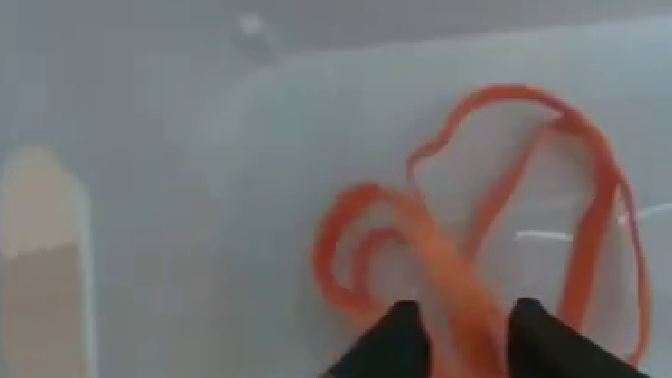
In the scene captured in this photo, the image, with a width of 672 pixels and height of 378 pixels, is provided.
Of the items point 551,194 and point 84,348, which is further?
point 84,348

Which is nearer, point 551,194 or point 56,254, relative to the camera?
point 551,194

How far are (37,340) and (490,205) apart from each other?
0.405 ft

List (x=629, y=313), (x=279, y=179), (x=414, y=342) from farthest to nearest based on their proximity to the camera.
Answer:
1. (x=279, y=179)
2. (x=629, y=313)
3. (x=414, y=342)

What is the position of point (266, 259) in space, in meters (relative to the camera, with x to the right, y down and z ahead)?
(-0.017, 0.018, 0.153)

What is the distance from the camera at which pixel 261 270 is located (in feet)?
0.501

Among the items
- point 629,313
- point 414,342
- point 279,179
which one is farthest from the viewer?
point 279,179

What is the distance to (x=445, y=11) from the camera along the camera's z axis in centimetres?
14.0

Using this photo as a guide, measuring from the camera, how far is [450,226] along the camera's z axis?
141 mm

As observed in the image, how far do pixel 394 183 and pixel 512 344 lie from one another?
0.060m

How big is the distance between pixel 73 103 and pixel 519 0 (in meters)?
0.094

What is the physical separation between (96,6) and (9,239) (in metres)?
0.090

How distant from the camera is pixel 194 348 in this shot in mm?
149

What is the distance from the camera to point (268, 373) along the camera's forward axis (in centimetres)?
14.9

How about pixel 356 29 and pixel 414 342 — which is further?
pixel 356 29

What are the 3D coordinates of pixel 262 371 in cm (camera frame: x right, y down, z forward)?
(-1.8, 4.6, 15.0)

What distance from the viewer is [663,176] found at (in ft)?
0.435

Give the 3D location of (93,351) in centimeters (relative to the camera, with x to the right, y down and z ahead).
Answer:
(-6.0, 4.1, 15.4)

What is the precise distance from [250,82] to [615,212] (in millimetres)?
98

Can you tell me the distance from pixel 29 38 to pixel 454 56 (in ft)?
0.302

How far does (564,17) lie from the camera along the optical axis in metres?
0.137

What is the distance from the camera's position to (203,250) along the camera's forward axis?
15.4cm

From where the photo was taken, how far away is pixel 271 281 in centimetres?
15.2
